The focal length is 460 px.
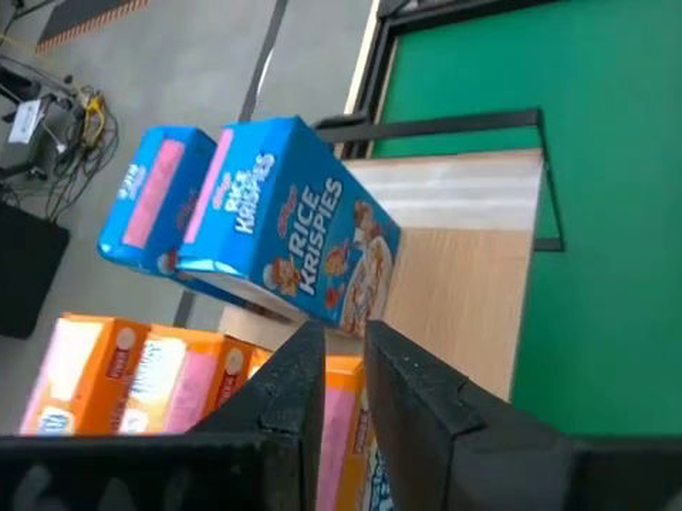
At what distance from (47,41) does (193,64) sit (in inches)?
80.97

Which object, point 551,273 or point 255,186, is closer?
point 255,186

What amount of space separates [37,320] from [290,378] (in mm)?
2547

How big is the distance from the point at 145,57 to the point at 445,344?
291.4 centimetres

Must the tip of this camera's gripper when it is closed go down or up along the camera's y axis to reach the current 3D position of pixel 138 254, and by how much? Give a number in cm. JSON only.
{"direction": "up", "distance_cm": 2.0}

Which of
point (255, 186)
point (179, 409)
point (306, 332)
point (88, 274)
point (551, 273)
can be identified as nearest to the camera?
point (306, 332)

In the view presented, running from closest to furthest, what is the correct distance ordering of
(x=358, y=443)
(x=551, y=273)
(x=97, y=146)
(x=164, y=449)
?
(x=164, y=449) → (x=358, y=443) → (x=551, y=273) → (x=97, y=146)

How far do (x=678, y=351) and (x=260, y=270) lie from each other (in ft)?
0.996

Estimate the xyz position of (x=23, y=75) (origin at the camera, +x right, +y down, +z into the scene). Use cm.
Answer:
(-221.5, -125.6, 301.7)

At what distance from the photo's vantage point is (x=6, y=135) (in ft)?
9.845

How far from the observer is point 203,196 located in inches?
7.49

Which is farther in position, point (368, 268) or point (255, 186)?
point (368, 268)

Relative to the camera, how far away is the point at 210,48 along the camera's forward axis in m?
2.307

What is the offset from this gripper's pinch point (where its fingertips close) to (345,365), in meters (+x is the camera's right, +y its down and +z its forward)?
(0.001, 0.013, 0.029)

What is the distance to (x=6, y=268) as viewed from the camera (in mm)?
2013

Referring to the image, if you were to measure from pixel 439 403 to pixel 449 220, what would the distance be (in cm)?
21.4

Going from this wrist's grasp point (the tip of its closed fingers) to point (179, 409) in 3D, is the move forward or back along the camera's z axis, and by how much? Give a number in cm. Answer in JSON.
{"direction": "forward", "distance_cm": 4.7}

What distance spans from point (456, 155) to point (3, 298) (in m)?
2.385

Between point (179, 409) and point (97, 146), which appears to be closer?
point (179, 409)

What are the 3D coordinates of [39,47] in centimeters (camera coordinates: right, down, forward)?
(-243.7, -168.3, 350.4)

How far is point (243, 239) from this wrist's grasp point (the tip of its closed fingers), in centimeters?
7.9

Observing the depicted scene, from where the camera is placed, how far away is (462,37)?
501 mm

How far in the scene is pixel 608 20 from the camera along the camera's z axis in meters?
0.433

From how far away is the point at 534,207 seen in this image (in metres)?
0.253

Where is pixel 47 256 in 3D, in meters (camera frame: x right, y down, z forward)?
(-1.471, 0.004, 2.178)

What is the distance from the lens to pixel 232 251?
17.4 cm

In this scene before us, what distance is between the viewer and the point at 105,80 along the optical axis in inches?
108.18
